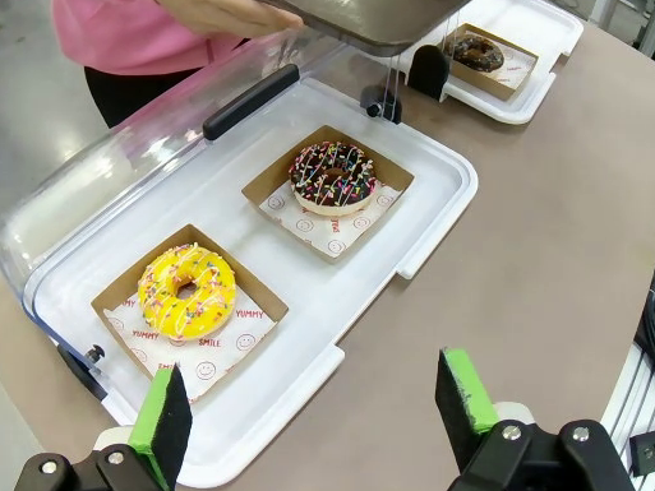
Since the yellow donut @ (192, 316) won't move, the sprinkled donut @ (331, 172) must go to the left in the image to meet it.
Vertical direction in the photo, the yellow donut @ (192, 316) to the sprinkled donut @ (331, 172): up.
